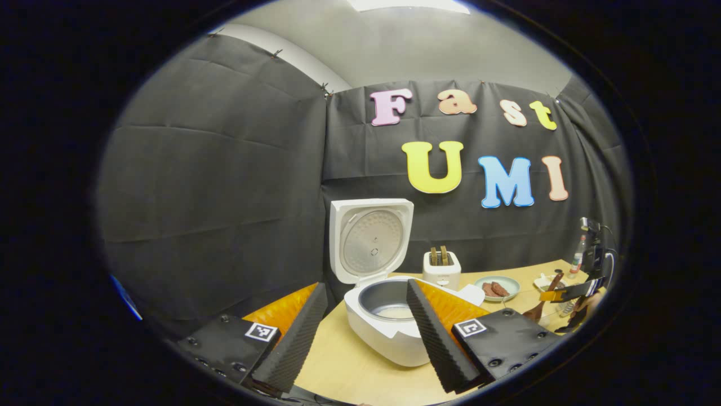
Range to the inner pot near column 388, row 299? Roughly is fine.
507 mm.

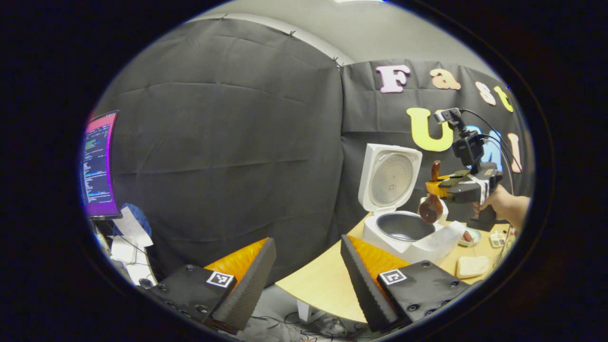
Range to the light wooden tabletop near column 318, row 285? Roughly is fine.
305 mm.

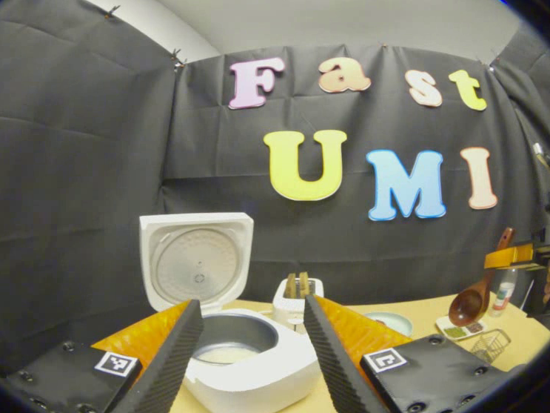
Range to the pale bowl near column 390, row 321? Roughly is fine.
648 mm.

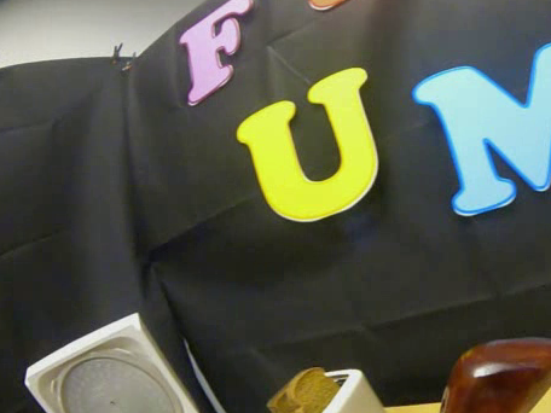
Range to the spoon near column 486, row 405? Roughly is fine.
67 mm.

